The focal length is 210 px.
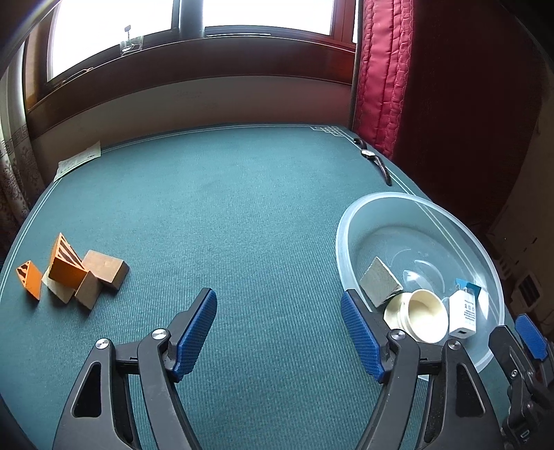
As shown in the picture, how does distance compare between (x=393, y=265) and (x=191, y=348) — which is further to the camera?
(x=393, y=265)

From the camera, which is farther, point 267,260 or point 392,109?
point 392,109

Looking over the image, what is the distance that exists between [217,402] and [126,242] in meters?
0.19

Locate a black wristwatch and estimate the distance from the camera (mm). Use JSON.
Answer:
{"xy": [375, 160], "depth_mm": 375}

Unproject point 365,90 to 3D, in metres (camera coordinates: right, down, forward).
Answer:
(0.215, -0.353, 0.399)

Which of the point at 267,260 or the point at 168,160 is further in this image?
the point at 168,160

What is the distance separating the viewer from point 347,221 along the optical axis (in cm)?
19.5

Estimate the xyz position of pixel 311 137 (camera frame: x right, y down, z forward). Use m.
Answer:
(0.074, -0.212, 0.428)

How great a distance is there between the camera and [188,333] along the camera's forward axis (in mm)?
74

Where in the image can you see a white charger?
(462, 313)

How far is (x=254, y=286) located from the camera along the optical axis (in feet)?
0.59

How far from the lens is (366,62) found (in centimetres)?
35.3

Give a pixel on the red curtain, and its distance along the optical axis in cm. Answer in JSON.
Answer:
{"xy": [384, 76], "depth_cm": 32.4}

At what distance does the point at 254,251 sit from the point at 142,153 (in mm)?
339

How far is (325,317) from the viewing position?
0.16m

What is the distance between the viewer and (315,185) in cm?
29.6

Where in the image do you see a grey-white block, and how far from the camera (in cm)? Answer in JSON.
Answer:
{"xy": [380, 282], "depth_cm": 15.8}

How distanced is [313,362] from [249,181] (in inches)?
9.35

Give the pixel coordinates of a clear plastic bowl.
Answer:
[346, 238]

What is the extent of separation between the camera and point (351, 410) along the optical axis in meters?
0.11

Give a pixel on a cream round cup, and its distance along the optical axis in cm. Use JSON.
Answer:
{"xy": [424, 313], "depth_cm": 14.9}

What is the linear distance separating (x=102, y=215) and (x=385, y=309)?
356 mm

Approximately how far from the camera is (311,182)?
0.983ft
